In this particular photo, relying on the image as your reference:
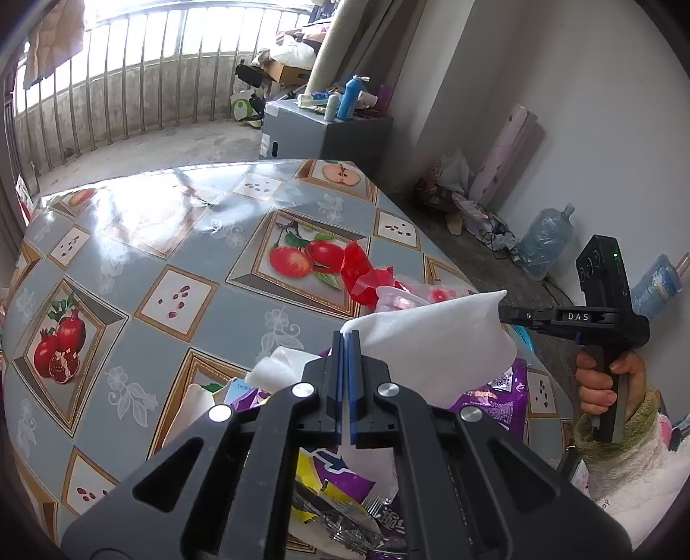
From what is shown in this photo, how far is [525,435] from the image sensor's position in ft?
0.646

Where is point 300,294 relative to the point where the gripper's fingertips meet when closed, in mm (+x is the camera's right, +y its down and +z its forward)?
(-45, -14, 125)

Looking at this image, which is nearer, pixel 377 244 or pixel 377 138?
pixel 377 244

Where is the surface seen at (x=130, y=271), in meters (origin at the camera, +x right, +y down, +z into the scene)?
(-0.231, -0.002, 0.212)

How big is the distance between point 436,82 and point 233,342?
4.608 feet

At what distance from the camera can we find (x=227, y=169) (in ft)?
1.213

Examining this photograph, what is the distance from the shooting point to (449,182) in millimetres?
1454

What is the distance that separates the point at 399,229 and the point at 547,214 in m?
1.336

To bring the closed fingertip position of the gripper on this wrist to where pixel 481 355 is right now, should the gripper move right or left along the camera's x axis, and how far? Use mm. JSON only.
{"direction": "right", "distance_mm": 77}

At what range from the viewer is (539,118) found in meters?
1.090

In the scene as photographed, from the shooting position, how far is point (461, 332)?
134mm

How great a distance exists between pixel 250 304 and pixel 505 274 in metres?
1.353

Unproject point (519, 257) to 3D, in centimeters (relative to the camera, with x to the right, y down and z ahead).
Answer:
(100.7, -9.6, 131.4)

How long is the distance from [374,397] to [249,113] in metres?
2.147

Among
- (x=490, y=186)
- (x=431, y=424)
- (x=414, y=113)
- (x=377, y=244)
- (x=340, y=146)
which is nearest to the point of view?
(x=431, y=424)

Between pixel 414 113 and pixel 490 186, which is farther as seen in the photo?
pixel 490 186

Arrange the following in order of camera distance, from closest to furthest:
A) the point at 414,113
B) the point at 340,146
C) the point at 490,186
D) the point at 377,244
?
the point at 377,244, the point at 340,146, the point at 414,113, the point at 490,186

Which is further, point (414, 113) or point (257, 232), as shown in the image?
point (414, 113)

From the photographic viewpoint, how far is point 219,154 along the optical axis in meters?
1.315

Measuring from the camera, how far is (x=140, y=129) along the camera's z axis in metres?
1.337

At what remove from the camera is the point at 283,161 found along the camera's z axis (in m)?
0.422

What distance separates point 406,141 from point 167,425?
150.1 centimetres

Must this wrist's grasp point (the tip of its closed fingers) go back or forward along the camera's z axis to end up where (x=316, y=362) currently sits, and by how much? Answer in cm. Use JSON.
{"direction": "back", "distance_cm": 3.1}

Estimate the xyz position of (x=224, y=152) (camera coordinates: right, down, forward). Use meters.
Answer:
(-0.740, -0.730, 1.348)

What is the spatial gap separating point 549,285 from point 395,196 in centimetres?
112.4

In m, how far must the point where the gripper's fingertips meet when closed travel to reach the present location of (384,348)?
0.020

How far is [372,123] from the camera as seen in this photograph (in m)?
1.081
